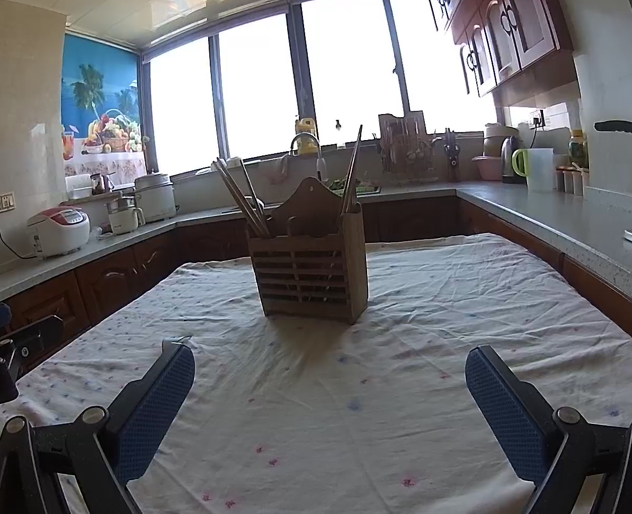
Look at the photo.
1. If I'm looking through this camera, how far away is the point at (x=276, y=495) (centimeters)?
I'd estimate 17.2 centimeters.
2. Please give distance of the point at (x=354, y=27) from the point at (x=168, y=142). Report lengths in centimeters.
About 167.0 centimeters apart.
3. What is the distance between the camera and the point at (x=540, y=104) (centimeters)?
123.3 centimeters.
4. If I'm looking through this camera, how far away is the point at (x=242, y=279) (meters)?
The point at (x=242, y=279) sits about 0.642 meters away.
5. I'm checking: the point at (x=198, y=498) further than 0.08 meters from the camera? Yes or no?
yes
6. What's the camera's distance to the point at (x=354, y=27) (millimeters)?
About 1833 millimeters.
